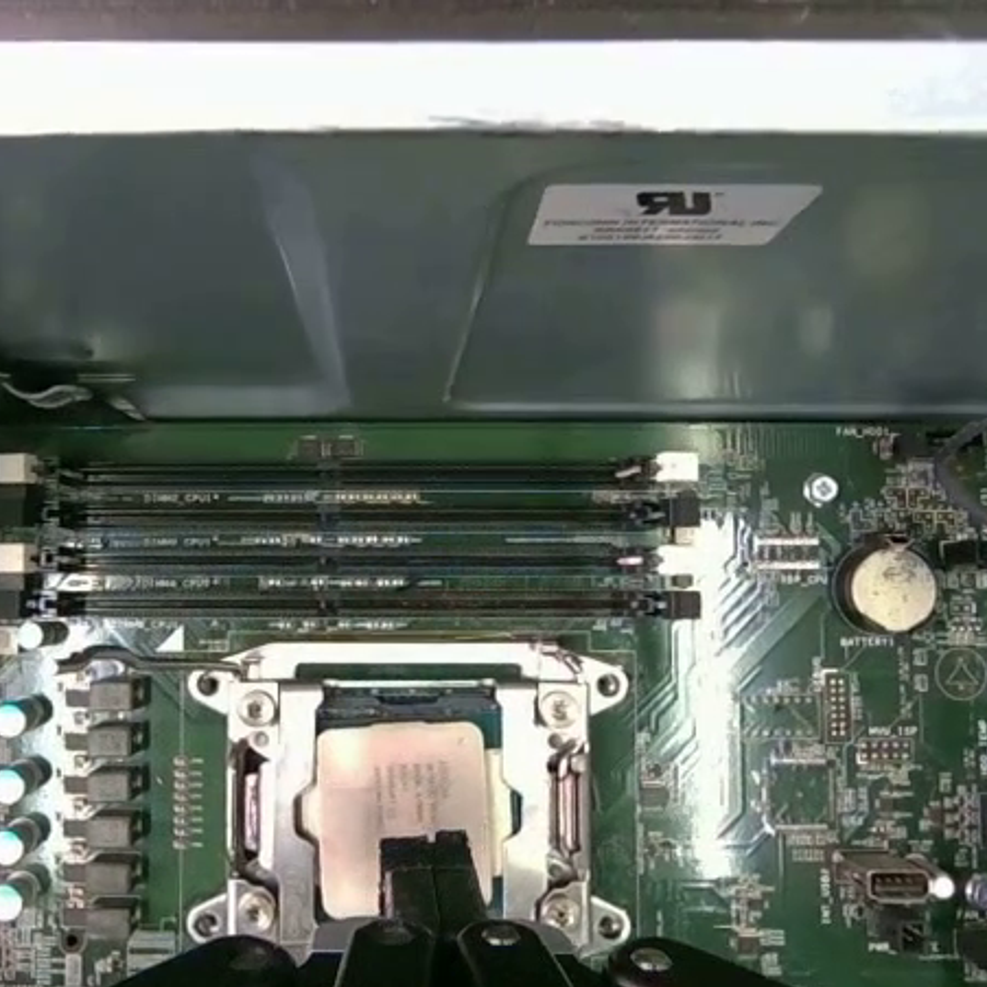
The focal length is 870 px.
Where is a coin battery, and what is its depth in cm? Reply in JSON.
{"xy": [883, 583], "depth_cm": 20.0}
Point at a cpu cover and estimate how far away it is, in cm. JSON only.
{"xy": [254, 771], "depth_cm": 20.0}
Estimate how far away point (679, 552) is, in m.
0.19
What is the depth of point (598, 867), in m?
0.20
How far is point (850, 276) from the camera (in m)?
0.12
